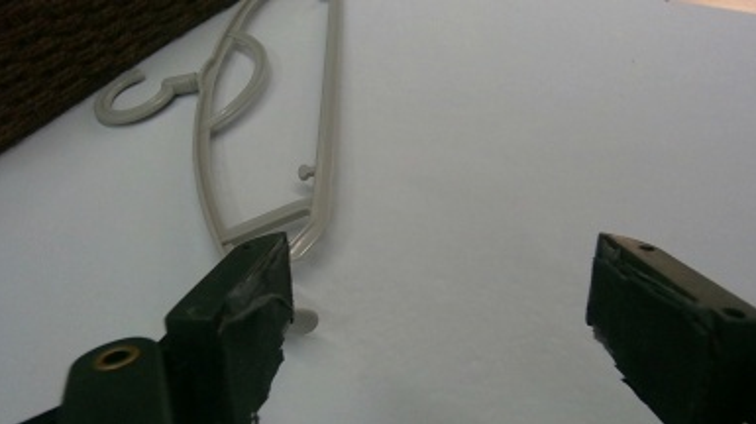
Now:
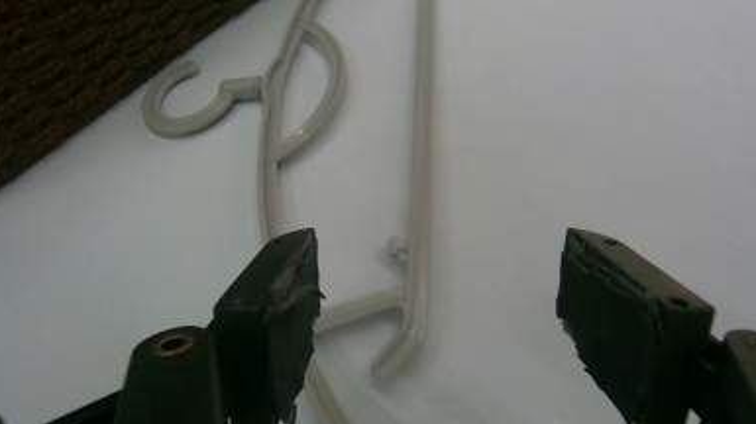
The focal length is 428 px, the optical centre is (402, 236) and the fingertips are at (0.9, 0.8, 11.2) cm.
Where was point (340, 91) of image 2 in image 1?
[263, 79]
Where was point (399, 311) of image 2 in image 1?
[306, 212]
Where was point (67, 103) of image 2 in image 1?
[25, 102]
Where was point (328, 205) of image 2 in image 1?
[253, 158]
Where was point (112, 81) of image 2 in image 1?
[67, 86]
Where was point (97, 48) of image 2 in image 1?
[53, 56]
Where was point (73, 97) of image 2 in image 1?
[31, 97]
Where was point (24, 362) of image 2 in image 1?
out of view
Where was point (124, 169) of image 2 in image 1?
[76, 153]
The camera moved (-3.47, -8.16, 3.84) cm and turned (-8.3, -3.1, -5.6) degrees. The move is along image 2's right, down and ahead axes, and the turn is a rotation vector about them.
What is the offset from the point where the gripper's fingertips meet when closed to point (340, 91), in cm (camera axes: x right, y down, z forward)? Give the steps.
In image 1: (263, 79)
Lens distortion: small
Without the rotation = (263, 79) rotated by (8.3, 3.1, 5.6) degrees = (299, -5)
Parallax in y = -5 − 91 = -96 px
Pixels from centre = -5 − 236 = -241 px
Depth = (focal length × move down − pixels from centre × move ahead) ÷ parallax = (428 × (-8.16) − (-241) × 3.84) ÷ (-96) = (-3492.48 − (-925.44)) ÷ (-96) = -2567.04 ÷ (-96) = 26.7 cm
Right of the camera = (x − centre x) × depth ÷ focal length = (340 − 402) × 26.7 ÷ 428 = -3.9 cm
Down from the camera = (y − centre y) × depth ÷ focal length = (91 − 236) × 26.7 ÷ 428 = -9.0 cm
From the fingertips = (right, down, depth) − fingertips = (-3.9, -9.0, 26.7) − (0.9, 0.8, 11.2) = (-4.8, -9.8, 15.5) cm
Is that point where the fingertips would close? no
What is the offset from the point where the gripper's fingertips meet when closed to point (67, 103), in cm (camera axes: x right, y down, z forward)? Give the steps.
In image 1: (25, 102)
Lens distortion: small
Without the rotation = (25, 102) rotated by (8.3, 3.1, 5.6) degrees = (60, 1)
Parallax in y = 1 − 103 = -102 px
Pixels from centre = 1 − 236 = -235 px
Depth = (focal length × move down − pixels from centre × move ahead) ÷ parallax = (428 × (-8.16) − (-235) × 3.84) ÷ (-102) = (-3492.48 − (-902.4)) ÷ (-102) = -2590.08 ÷ (-102) = 25.4 cm
Right of the camera ≈ -20.1 cm
Down from the camera ≈ -8.0 cm
From the fingertips = (right, down, depth) − fingertips = (-20.1, -8.0, 25.4) − (0.9, 0.8, 11.2) = (-21.0, -8.8, 14.2) cm
Is that point where the fingertips would close? no
